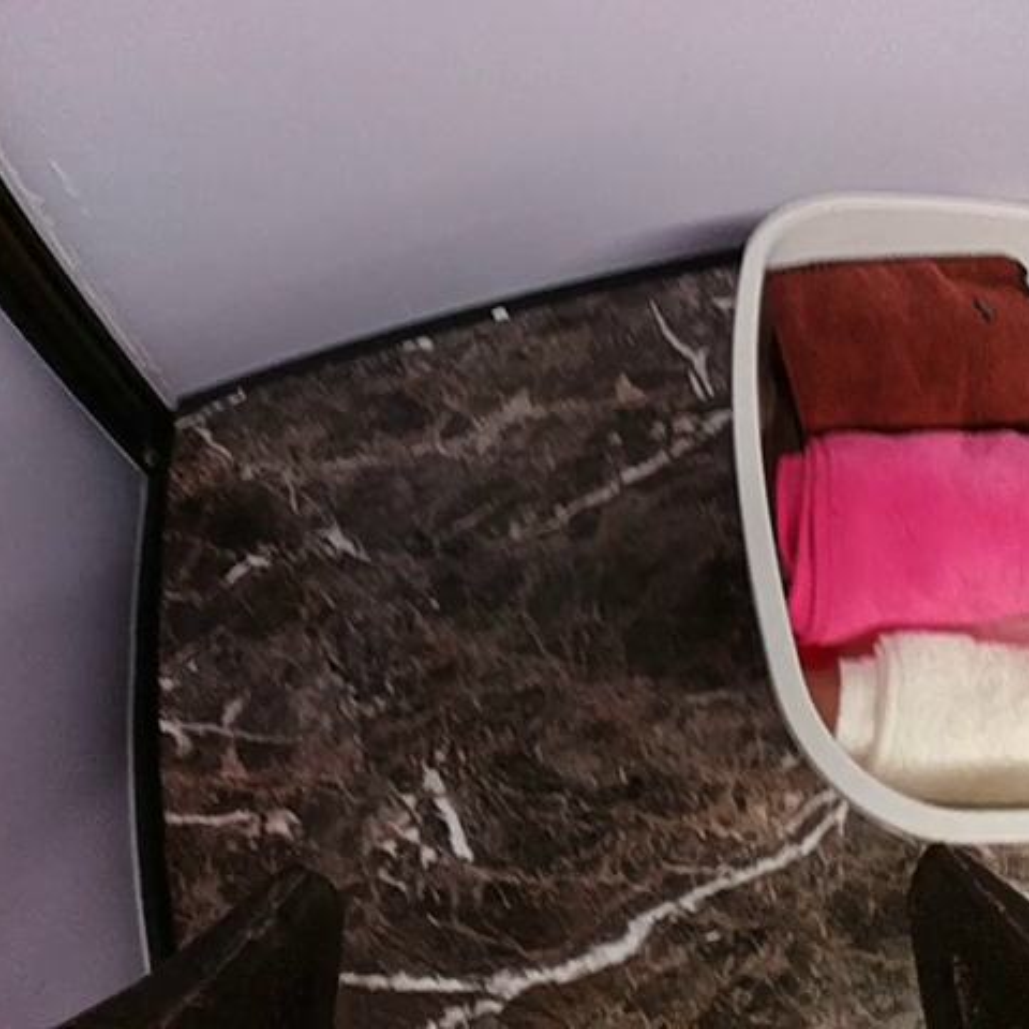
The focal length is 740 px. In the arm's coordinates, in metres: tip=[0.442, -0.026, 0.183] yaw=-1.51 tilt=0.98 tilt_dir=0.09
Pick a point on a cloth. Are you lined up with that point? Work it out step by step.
Cloth: pixel (959, 719)
Where the gripper would land if lowered vertically: (648, 920)
Error right in the picture ≈ 0.099 m
Error up in the picture ≈ 0.051 m
Picture right, in the arm's axes = (cos(yaw), sin(yaw)) = (cos(-1.51), sin(-1.51)) = (0.061, -0.998)
Picture up, in the arm's axes = (-sin(yaw), cos(yaw)) = (0.998, 0.061)
Move = error right · picture right + error up · picture up = 0.099 · (0.061, -0.998) + 0.051 · (0.998, 0.061) = (0.057, -0.096) m
Target = tip + move = (0.442, -0.026) + (0.057, -0.096) = (0.499, -0.122) m
Length of the move = √(0.057² + (-0.096)²) = 0.112 m
Lined up (within 0.02 m)? 0.112 ≥ 0.02, so no
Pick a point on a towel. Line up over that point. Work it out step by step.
Towel: pixel (940, 341)
Where the gripper would land if lowered vertically: (648, 920)
Error right in the picture ≈ 0.127 m
Error up in the picture ≈ 0.199 m
Picture right, in the arm's axes = (cos(yaw), sin(yaw)) = (cos(-1.51), sin(-1.51)) = (0.061, -0.998)
Picture up, in the arm's axes = (-sin(yaw), cos(yaw)) = (0.998, 0.061)
Move = error right · picture right + error up · picture up = 0.127 · (0.061, -0.998) + 0.199 · (0.998, 0.061) = (0.206, -0.115) m
Target = tip + move = (0.442, -0.026) + (0.206, -0.115) = (0.648, -0.141) m
Length of the move = √(0.206² + (-0.115)²) = 0.236 m
Lined up to begin with (within 0.02 m)? 0.236 ≥ 0.02, so no
